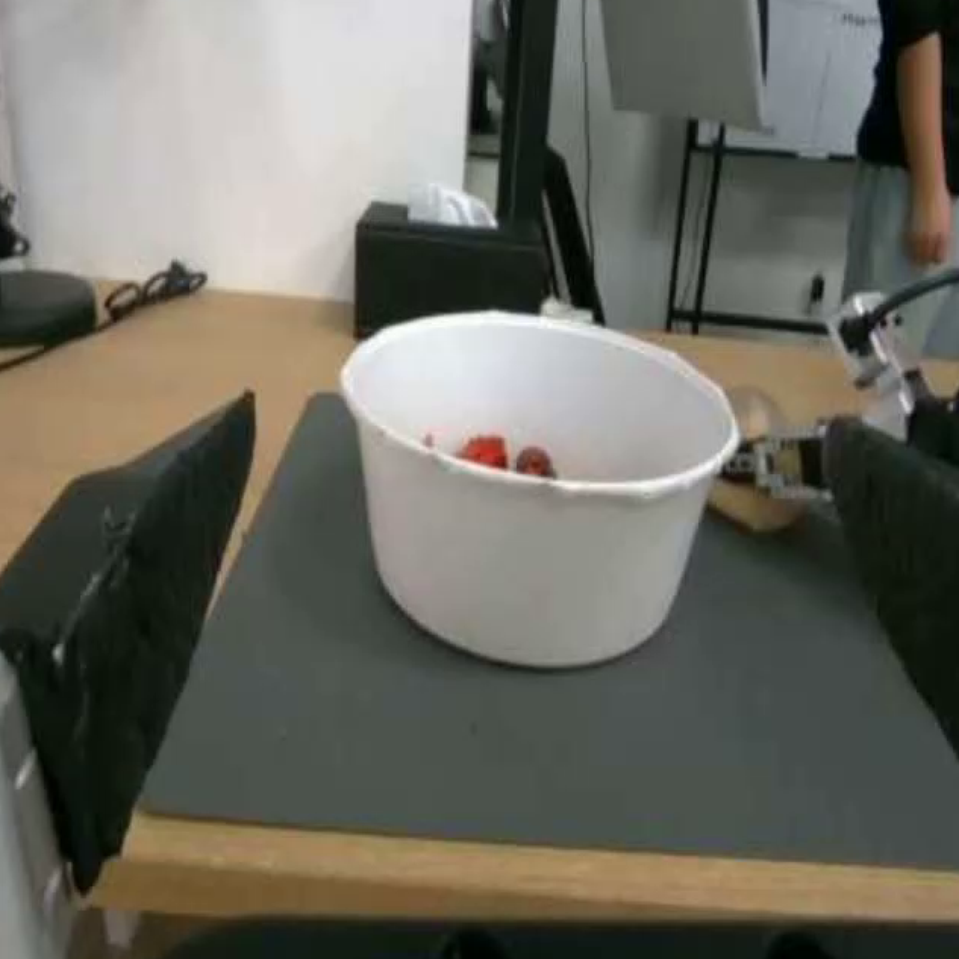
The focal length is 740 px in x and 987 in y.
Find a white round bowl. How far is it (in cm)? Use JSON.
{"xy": [523, 568], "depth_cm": 37.0}
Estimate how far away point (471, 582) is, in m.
0.383
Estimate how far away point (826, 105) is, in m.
2.733
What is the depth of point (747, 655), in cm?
42.1
